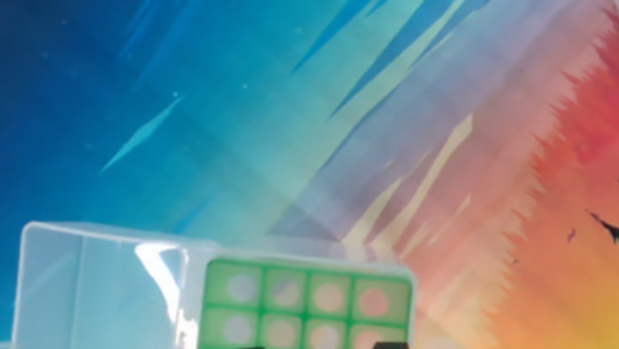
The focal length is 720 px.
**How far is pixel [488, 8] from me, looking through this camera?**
16.4 inches

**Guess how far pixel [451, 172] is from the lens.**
16.5 inches

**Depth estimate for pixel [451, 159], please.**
16.5 inches

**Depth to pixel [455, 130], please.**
16.5 inches

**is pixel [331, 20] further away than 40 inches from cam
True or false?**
False

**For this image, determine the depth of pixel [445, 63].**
16.5 inches

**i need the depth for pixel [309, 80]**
16.7 inches

